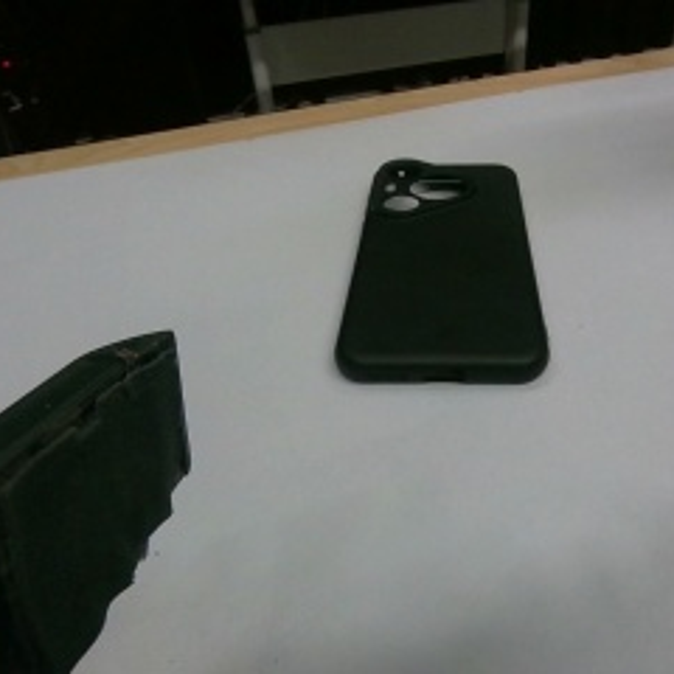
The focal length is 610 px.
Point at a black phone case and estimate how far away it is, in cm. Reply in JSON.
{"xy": [442, 318], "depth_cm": 23.3}
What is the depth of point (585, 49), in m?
2.400
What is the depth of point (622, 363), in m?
0.226
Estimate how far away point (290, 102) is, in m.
1.715
